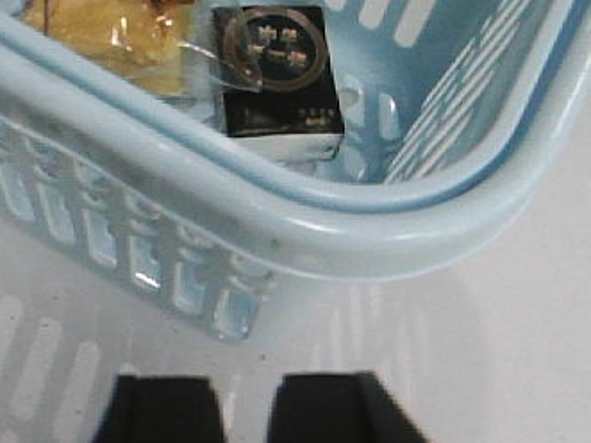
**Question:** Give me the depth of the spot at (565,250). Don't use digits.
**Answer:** seventeen inches

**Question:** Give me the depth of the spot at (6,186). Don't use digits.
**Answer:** thirteen inches

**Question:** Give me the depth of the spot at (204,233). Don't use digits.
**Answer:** eight inches

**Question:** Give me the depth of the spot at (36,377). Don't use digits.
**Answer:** fourteen inches

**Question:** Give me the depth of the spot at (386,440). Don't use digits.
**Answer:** four inches

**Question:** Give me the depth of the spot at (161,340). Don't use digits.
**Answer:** fourteen inches

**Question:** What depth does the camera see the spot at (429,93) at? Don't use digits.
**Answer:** sixteen inches

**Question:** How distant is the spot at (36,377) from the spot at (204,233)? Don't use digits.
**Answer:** seven inches

